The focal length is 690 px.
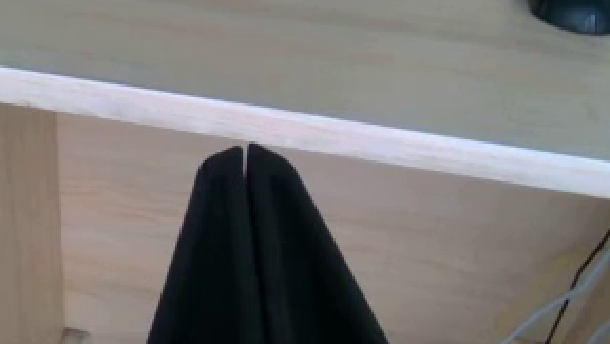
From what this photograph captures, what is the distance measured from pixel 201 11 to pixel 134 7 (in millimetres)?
38

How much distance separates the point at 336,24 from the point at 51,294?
27.46 inches

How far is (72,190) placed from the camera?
889 millimetres

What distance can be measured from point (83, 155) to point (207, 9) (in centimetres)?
52.1

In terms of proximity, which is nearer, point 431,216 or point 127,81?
point 127,81

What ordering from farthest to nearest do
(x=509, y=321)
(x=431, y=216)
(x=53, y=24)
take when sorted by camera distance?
(x=509, y=321), (x=431, y=216), (x=53, y=24)

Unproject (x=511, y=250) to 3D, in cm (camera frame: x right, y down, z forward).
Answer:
(26.3, 10.4, 95.4)

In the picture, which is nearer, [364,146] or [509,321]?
[364,146]

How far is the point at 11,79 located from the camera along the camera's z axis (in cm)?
30.6

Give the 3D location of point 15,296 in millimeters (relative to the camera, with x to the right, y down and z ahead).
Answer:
(-345, 149, 773)

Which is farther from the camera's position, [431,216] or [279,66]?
[431,216]

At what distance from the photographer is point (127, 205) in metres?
0.905

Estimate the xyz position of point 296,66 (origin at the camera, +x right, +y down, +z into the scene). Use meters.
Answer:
(-0.006, -0.052, 0.349)

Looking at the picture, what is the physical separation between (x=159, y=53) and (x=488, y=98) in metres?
0.161

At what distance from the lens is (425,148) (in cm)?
31.6

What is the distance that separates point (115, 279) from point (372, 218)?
385 millimetres

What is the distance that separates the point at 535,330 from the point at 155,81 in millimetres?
854

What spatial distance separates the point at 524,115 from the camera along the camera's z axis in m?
0.345

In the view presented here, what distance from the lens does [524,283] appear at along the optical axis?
39.02 inches

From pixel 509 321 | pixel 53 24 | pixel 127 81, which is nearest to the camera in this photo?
pixel 127 81

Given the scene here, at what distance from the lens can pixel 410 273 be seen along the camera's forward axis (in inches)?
38.68

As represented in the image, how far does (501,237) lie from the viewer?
941 mm

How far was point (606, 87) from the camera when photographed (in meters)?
0.384
